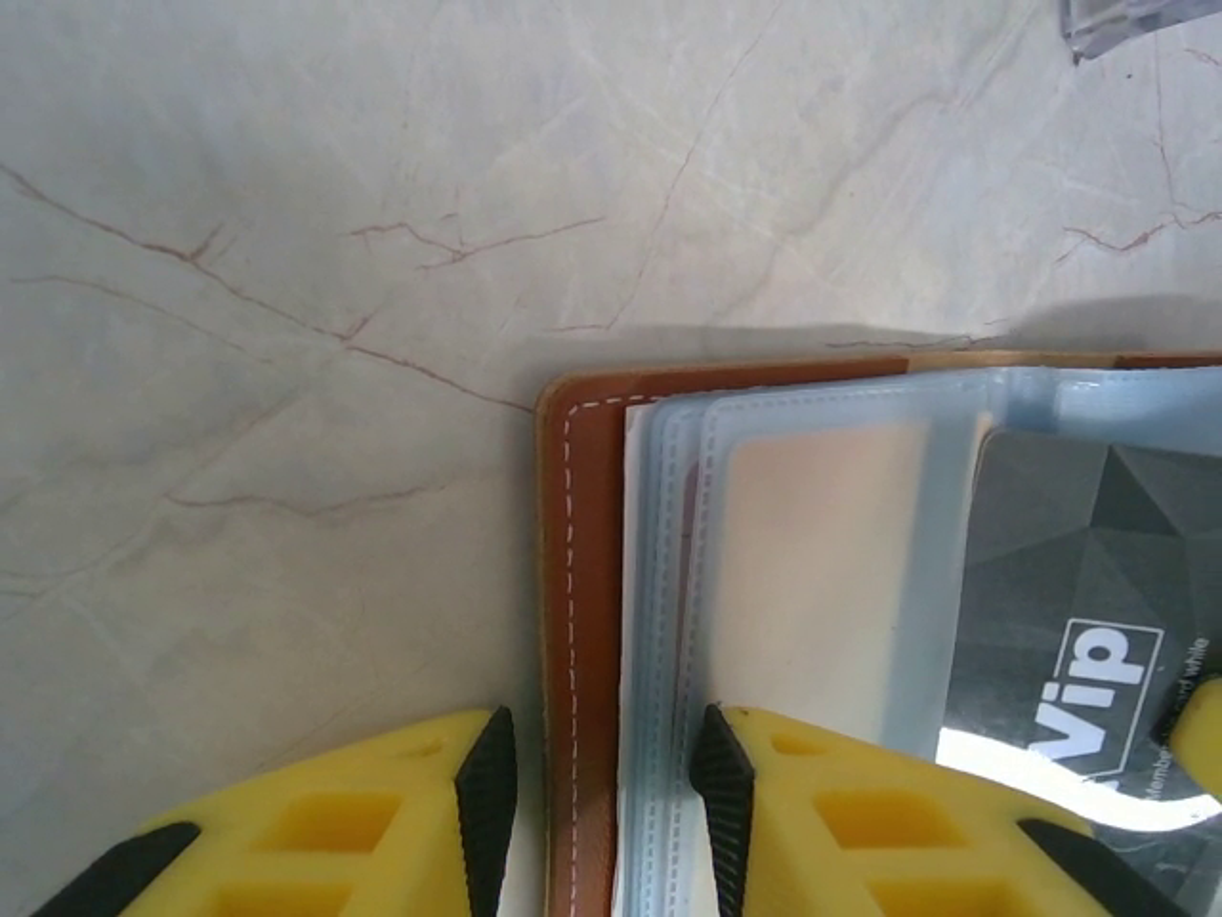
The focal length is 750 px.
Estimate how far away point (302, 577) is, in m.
0.08
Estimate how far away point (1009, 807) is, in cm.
6.4
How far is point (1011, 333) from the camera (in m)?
0.12
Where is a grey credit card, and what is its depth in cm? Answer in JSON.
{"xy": [1089, 635], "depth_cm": 11.6}
